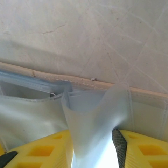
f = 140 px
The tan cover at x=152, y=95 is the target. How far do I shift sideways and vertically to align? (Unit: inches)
right: 1.2 / up: 1.4
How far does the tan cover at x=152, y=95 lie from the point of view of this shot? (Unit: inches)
2.9
